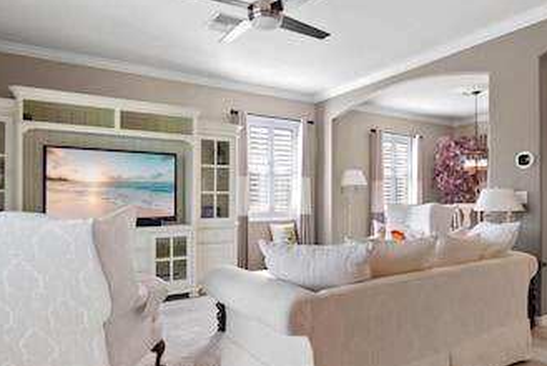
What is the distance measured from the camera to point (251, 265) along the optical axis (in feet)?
18.8

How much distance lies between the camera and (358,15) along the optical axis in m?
3.52

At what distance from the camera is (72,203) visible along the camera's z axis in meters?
4.31

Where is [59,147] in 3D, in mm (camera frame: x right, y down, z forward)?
(-2113, -354, 4298)

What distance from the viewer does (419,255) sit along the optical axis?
2147 millimetres

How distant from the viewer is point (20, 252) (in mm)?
1793

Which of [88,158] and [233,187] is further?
[233,187]

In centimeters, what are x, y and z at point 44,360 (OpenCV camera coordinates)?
(-103, 81, 195)

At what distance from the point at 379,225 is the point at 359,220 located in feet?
1.93

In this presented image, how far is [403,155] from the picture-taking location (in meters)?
7.46

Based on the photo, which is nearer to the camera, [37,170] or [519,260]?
[519,260]

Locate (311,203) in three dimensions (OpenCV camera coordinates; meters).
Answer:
(0.60, 0.32, 6.19)

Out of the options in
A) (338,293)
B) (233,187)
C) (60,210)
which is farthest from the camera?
(233,187)

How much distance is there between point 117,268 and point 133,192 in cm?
281

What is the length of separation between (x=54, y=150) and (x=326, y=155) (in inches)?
137

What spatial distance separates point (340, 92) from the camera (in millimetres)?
5792

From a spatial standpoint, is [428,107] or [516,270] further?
[428,107]

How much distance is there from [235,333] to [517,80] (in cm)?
314

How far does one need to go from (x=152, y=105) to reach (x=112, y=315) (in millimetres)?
3063

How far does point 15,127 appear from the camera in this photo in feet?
13.2

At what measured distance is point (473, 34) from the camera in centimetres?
378

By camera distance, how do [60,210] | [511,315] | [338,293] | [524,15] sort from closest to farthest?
[338,293] < [511,315] < [524,15] < [60,210]

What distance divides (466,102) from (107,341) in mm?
6372
